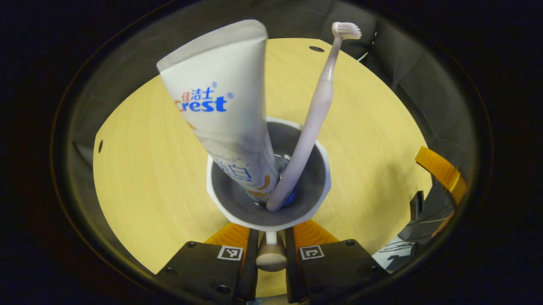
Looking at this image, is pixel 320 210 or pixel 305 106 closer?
pixel 320 210

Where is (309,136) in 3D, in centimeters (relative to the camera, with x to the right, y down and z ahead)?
(2.4, -1.2, 8.2)

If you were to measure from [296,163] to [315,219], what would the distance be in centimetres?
14.7

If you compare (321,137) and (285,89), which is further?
(285,89)

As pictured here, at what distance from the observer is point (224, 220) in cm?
17.2

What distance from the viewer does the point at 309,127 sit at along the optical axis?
80mm

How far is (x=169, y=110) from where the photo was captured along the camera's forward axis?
22.5 cm

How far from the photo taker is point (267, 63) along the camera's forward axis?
0.272 metres

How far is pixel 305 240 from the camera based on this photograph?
8.0cm

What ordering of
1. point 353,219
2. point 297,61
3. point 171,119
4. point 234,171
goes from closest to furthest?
point 234,171 < point 353,219 < point 171,119 < point 297,61

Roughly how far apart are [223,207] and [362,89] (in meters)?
0.392

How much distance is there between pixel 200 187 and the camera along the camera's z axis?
185 mm

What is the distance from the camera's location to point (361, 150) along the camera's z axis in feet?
0.678

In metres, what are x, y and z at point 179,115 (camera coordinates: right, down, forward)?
(-0.190, -0.090, 0.221)

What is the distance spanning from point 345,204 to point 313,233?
0.125 meters

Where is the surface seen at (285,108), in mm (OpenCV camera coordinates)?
(25, -93, 229)

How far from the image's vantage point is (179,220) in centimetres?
16.4

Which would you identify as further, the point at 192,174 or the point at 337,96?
the point at 337,96

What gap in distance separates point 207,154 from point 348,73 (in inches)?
16.62

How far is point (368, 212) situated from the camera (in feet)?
0.565

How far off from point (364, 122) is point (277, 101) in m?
0.184

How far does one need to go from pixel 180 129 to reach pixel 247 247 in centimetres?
24.6

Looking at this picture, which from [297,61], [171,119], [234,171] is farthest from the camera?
[297,61]
